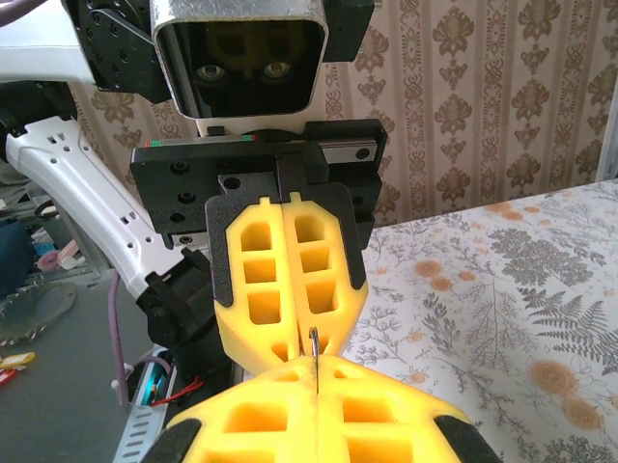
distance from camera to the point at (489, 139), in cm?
approx. 70.3 centimeters
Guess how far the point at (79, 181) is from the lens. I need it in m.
approx. 0.366 meters
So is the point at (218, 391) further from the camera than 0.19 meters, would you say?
yes
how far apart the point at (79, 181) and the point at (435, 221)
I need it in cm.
approx. 53.8 centimeters
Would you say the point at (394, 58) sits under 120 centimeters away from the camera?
yes
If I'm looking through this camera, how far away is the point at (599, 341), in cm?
approx. 39.8 centimeters
